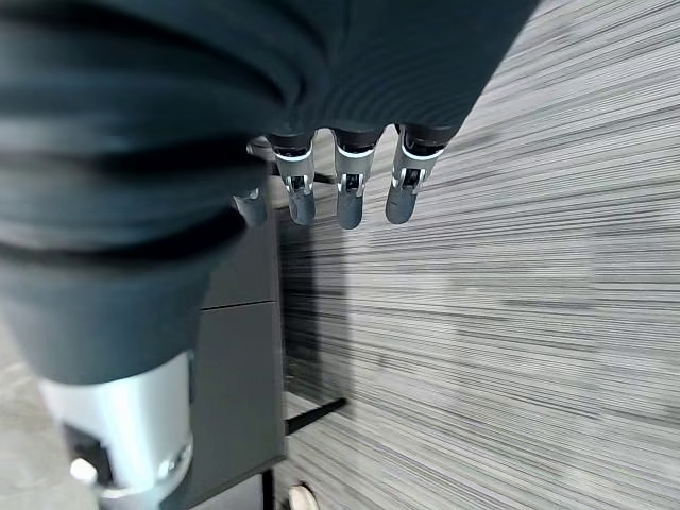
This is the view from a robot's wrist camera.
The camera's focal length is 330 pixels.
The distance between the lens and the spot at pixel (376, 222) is 85.6 cm.
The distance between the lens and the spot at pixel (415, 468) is 79.7 cm.
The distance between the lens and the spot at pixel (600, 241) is 52.1 cm.
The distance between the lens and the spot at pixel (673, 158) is 45.4 cm.
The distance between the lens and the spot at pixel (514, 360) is 62.6 cm.
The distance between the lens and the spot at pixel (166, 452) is 6.9 cm.
